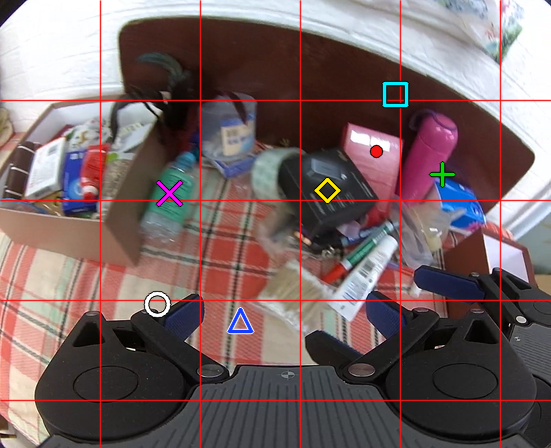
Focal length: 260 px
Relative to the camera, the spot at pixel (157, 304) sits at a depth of 30.2 cm.
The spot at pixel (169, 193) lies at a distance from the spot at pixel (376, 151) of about 32.1 cm.
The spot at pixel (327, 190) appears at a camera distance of 32.1 cm.
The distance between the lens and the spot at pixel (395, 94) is 34.3 cm.
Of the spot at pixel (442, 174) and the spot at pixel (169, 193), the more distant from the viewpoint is the spot at pixel (442, 174).
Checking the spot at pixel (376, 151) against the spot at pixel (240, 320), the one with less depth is the spot at pixel (240, 320).
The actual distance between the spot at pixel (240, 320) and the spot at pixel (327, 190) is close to 20.2 cm.
